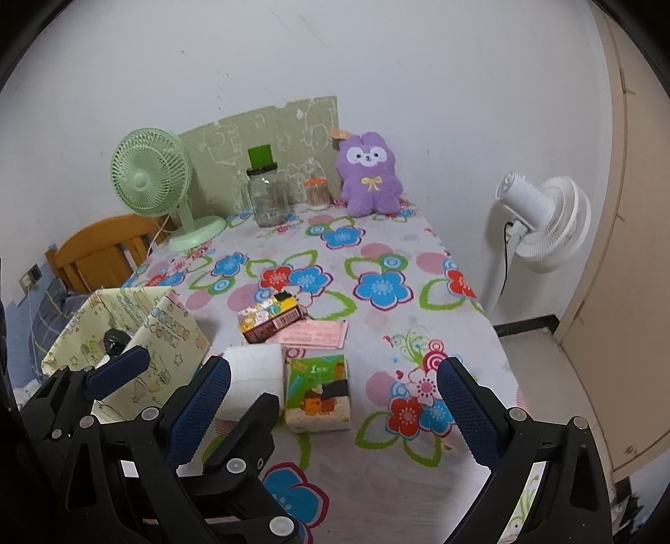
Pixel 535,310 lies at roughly 94.9 centimeters from the camera.
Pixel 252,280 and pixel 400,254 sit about 24.4 centimeters from each other.
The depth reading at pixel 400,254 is 40.8 centimeters.
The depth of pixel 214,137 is 55.7 centimeters.
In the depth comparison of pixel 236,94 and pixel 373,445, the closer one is pixel 373,445.
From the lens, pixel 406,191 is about 65.6 centimeters away.
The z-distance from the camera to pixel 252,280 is 40.2 centimeters.
